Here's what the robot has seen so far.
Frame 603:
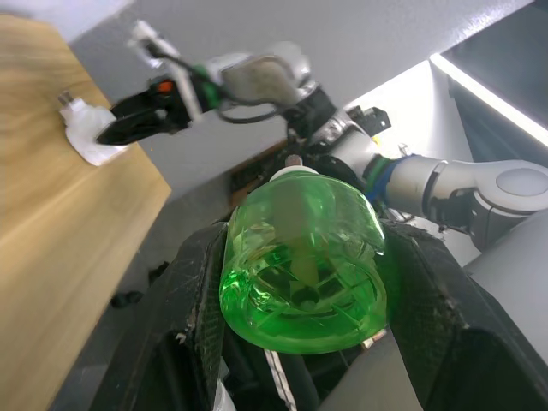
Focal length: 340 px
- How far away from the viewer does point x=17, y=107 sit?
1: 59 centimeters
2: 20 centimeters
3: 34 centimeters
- 3
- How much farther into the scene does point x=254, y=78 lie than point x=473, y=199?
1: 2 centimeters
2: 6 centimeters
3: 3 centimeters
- 2
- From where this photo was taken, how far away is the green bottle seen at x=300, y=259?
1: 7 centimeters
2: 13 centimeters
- 1
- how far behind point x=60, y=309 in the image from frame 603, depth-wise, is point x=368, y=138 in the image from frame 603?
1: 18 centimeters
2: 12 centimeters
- 2
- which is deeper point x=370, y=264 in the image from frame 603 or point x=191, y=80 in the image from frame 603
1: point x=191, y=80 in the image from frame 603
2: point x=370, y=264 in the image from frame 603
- 1
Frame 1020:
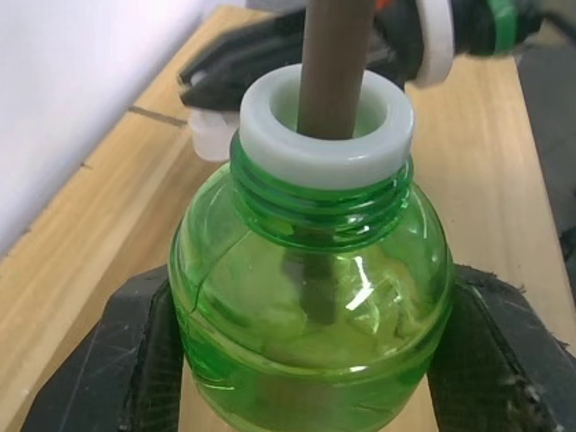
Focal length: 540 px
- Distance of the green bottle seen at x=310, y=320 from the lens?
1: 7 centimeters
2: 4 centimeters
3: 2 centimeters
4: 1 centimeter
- 1
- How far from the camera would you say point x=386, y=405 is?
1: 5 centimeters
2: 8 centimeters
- 2
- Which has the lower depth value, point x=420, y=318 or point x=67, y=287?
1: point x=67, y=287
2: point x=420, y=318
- 2
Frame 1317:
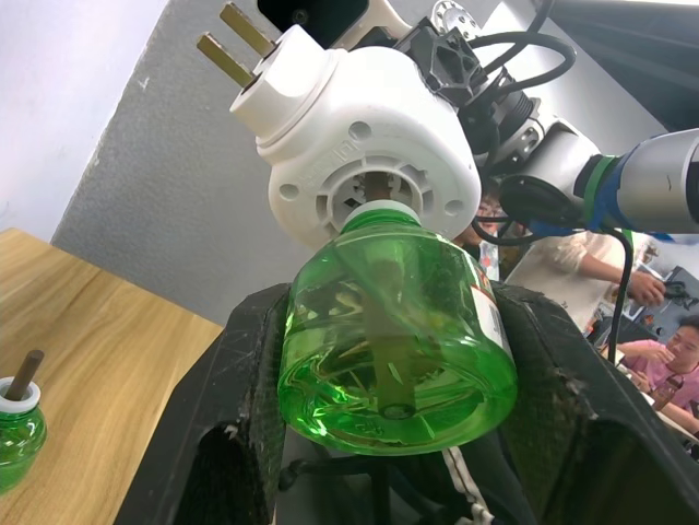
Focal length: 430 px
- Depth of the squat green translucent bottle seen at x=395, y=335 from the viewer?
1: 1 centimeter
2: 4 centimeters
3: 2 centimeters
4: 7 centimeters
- 4
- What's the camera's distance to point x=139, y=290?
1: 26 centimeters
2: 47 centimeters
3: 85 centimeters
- 2
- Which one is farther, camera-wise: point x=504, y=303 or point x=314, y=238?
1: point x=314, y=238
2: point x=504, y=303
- 1
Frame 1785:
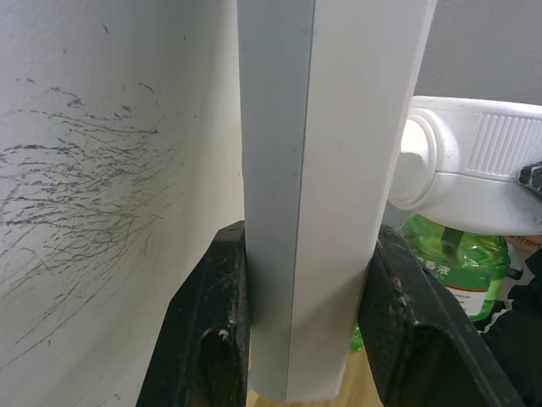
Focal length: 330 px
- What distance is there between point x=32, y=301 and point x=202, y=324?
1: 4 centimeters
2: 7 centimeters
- 2
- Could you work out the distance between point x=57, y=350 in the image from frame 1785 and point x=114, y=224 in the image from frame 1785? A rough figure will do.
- 5 centimeters
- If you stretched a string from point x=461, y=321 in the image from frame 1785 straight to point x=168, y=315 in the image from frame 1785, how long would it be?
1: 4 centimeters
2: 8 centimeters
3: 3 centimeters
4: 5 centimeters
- 4
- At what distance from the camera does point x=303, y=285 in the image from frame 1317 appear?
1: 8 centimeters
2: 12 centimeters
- 1
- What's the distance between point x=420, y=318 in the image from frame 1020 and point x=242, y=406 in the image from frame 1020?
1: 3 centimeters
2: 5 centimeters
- 1
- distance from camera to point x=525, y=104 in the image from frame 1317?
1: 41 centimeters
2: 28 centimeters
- 2
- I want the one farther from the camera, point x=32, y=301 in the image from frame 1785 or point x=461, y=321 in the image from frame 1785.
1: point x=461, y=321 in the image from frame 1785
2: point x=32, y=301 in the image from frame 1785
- 2
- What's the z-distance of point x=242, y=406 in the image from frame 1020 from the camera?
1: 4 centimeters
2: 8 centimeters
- 2
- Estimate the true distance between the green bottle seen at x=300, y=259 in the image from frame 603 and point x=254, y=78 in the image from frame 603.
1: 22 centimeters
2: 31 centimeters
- 2
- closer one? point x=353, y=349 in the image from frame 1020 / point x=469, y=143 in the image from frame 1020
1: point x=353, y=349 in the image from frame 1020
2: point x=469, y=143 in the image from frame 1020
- 1
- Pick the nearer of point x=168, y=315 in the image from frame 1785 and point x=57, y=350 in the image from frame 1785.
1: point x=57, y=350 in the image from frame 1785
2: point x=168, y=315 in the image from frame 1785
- 2
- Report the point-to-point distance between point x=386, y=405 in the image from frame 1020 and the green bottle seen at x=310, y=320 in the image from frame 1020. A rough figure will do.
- 2 centimeters
